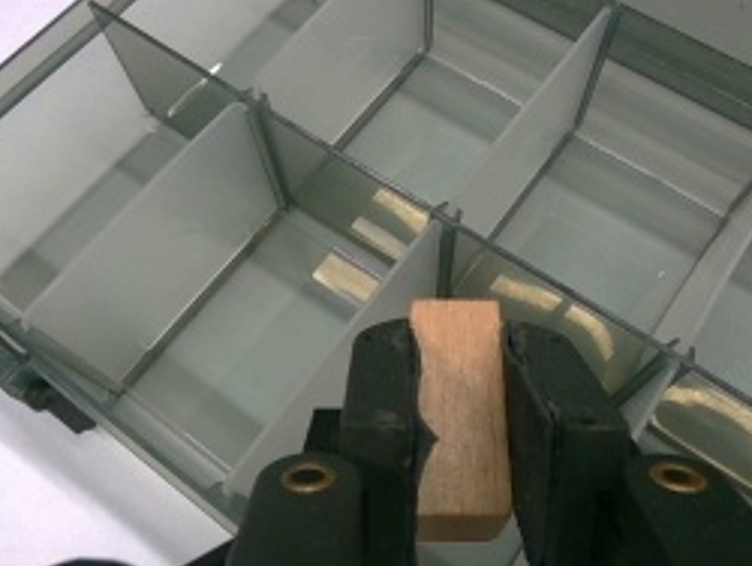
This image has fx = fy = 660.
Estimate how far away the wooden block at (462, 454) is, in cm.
9.4
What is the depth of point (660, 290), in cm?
15.9
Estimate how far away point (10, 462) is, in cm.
14.8
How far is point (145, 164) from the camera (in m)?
0.175
